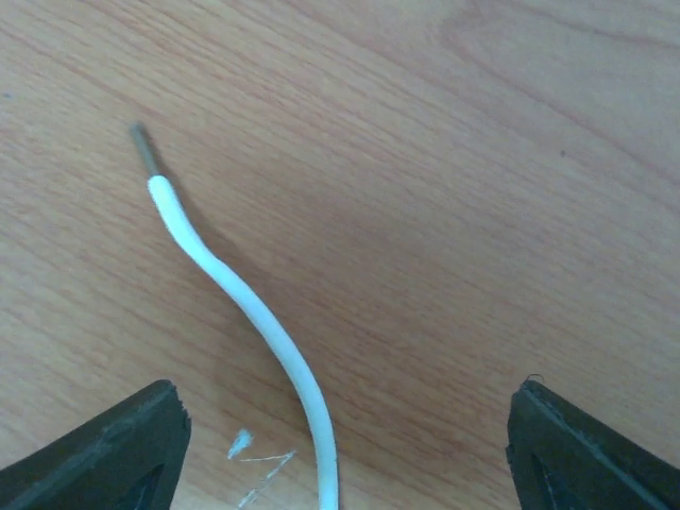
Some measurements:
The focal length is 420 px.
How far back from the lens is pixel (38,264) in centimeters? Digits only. 11.4
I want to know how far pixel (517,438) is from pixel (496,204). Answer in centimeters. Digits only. 6.1
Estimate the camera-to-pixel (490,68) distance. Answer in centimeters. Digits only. 12.3
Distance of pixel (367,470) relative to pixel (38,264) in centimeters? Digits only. 10.5
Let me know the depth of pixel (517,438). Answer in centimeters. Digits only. 8.7
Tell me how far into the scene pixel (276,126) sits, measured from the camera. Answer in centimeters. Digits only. 12.0
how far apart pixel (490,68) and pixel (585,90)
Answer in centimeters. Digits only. 2.9
